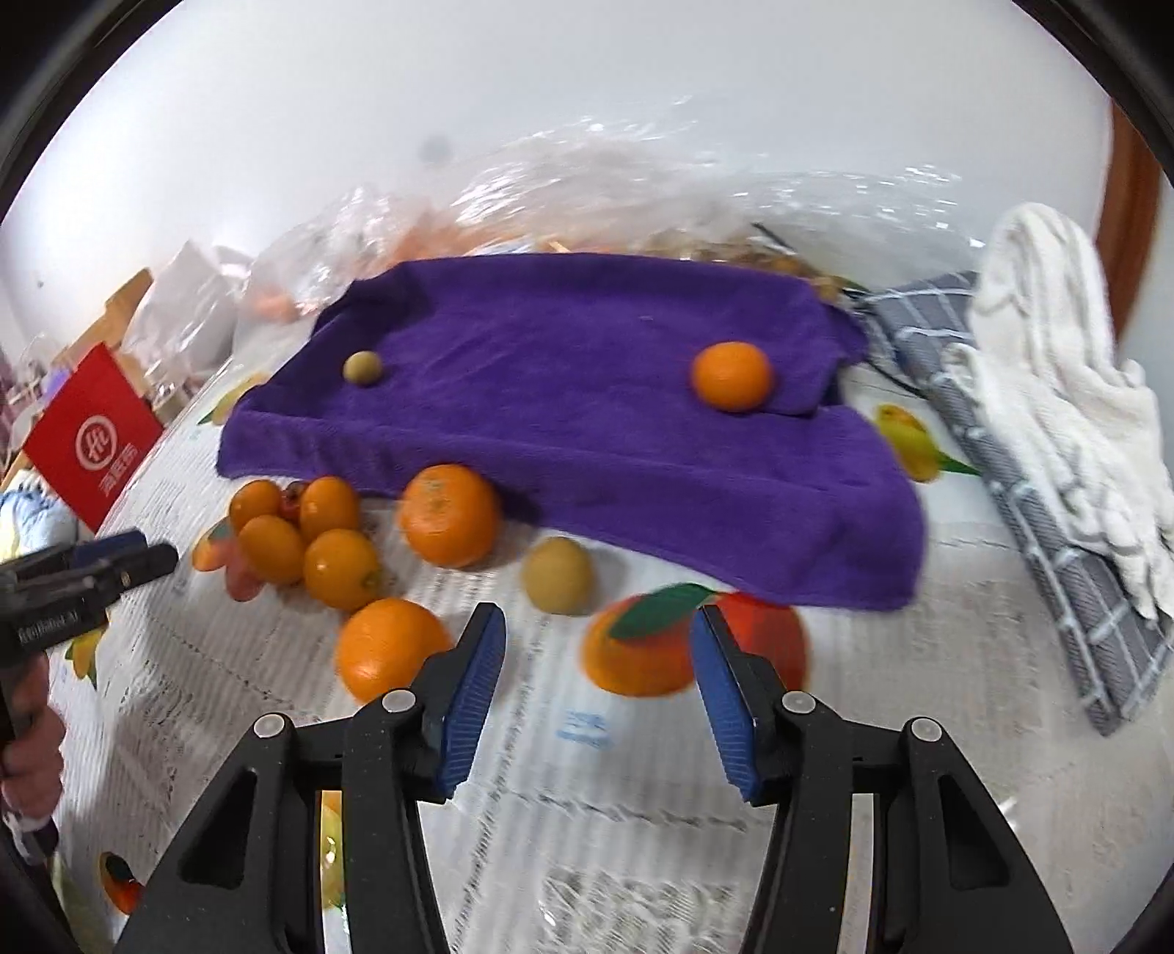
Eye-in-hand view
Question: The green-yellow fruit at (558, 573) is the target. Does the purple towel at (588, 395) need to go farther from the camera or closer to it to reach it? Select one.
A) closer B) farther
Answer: A

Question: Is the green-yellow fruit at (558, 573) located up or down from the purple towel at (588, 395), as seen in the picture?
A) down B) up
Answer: A

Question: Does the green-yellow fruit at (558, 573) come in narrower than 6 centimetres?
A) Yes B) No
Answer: A

